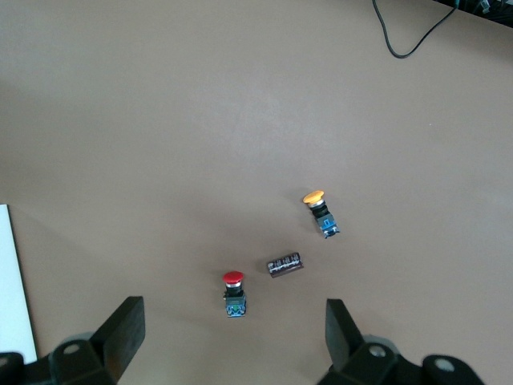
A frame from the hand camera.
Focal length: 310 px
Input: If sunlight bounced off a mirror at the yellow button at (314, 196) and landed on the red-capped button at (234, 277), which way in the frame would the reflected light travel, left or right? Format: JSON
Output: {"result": "left"}
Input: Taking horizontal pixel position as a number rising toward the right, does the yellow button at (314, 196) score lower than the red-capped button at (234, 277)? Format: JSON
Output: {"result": "no"}
